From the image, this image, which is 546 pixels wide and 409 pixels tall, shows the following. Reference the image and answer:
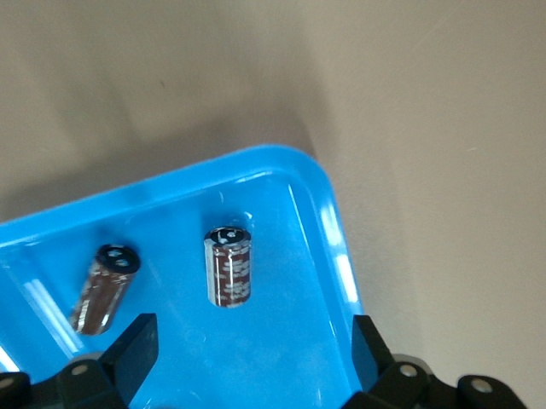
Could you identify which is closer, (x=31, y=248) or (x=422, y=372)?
(x=422, y=372)

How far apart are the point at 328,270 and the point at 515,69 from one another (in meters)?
0.161

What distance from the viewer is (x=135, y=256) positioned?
0.750ft

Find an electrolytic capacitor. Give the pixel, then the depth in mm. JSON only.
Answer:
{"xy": [229, 266], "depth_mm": 212}

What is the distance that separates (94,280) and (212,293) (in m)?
0.075

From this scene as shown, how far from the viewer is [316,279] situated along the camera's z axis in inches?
9.53

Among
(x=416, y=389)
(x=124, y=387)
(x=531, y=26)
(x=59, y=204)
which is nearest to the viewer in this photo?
(x=416, y=389)

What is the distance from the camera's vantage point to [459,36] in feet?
0.603

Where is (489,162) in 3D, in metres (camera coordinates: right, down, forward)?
(0.137, -0.030, 0.211)

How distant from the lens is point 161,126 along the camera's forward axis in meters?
0.203

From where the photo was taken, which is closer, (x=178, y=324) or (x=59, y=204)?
(x=59, y=204)

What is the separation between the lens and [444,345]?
268mm

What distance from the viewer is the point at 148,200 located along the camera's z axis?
0.186 meters

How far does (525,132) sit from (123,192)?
24.5cm

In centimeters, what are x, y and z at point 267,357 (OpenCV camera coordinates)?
(-0.7, 12.3, 27.1)

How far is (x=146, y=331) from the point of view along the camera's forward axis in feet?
0.451

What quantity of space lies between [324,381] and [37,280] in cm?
24.1

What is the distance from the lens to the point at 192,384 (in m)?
0.283
